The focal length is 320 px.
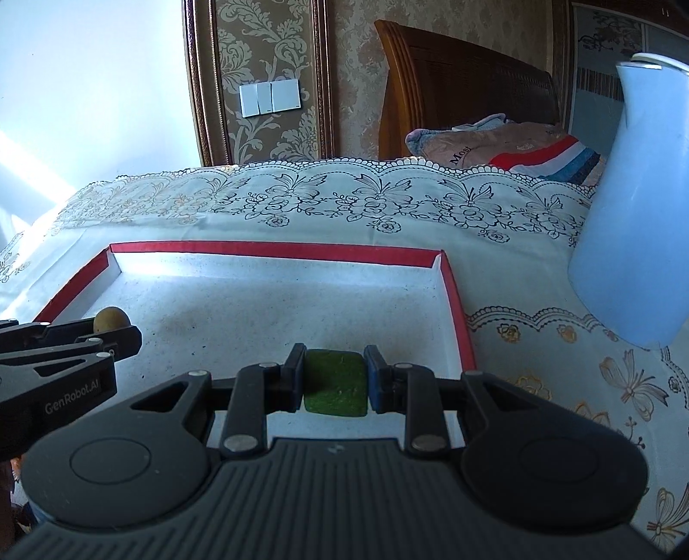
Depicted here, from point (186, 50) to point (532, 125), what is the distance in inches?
60.83

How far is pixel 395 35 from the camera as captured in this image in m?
0.87

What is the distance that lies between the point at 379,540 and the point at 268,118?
0.92 meters

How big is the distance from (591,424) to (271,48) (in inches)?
37.13

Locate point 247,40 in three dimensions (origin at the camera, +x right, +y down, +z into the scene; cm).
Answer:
(-22.5, -60.4, 65.6)

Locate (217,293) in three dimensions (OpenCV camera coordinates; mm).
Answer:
(-96, 17, 254)

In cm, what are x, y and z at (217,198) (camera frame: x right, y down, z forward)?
(-16.5, -10.5, 42.7)

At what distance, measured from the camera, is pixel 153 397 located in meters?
0.07

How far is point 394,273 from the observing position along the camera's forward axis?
0.802ft

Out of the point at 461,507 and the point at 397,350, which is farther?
the point at 397,350

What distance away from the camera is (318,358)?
0.410 feet

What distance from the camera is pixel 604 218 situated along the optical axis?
7.80 inches

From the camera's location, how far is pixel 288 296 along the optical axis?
24.6 centimetres

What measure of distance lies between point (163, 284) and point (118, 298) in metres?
0.05

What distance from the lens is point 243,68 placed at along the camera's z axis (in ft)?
2.27

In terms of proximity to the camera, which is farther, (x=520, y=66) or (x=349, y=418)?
(x=520, y=66)

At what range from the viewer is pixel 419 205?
376 mm

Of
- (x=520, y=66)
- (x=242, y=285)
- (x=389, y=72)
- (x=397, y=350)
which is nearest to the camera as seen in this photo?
(x=397, y=350)

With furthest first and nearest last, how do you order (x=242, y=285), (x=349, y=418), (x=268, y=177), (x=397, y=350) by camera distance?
(x=268, y=177) → (x=242, y=285) → (x=397, y=350) → (x=349, y=418)

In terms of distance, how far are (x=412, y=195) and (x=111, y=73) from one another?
78.5 cm

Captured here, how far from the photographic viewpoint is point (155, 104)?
644 millimetres

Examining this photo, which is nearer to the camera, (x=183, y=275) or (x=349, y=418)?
(x=349, y=418)

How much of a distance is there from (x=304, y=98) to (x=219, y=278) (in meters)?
0.77
